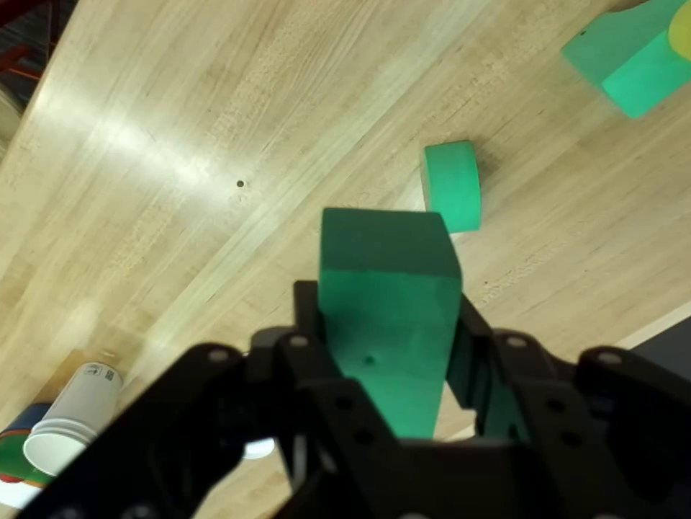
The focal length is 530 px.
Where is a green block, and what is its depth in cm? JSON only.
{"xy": [394, 342], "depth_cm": 14.7}
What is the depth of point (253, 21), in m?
0.39
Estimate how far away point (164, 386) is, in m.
0.11
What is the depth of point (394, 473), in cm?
7.6
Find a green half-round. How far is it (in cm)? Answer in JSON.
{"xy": [454, 185], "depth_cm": 41.3}
